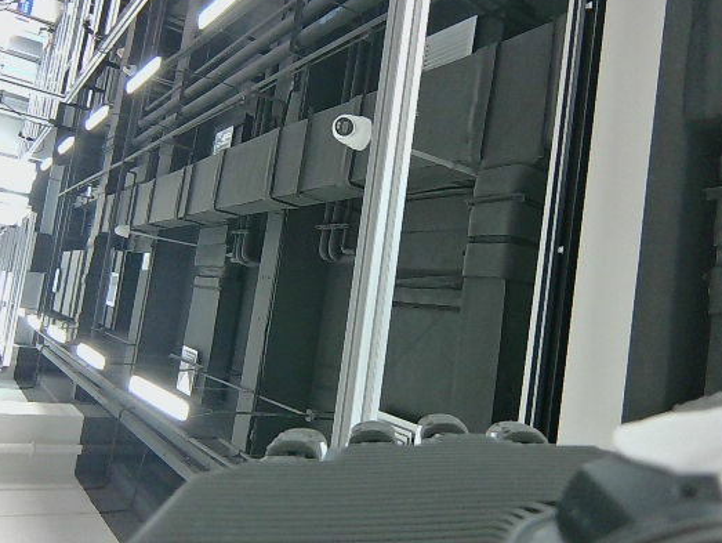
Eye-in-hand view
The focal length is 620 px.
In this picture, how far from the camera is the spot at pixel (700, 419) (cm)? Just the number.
8.5
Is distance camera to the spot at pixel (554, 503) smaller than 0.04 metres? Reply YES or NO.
NO
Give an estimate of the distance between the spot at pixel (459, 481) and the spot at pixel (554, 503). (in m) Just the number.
0.016
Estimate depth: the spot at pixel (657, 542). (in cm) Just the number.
7.2
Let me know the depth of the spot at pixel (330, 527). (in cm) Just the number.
9.4
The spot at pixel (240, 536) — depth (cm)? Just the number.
9.3
